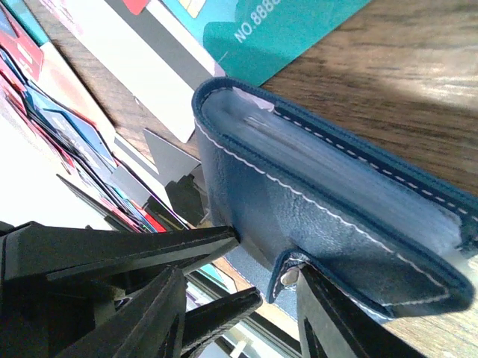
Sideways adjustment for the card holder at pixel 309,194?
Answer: 0.014 metres right
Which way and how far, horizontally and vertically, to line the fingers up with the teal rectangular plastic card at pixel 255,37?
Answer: 0.002 metres right, 0.073 metres up
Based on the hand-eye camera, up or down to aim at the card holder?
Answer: up
